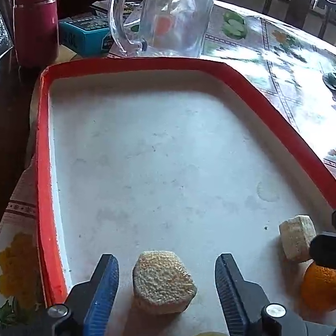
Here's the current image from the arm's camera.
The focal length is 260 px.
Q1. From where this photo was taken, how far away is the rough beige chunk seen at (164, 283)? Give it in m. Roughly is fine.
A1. 0.11

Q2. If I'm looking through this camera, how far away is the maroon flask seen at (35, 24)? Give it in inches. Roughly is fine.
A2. 12

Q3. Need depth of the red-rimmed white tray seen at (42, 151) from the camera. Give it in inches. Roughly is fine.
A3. 6

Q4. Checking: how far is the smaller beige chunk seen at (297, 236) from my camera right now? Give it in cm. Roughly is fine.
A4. 15

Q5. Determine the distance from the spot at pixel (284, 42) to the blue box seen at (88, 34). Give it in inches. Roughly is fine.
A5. 15

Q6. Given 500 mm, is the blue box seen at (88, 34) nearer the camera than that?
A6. Yes.

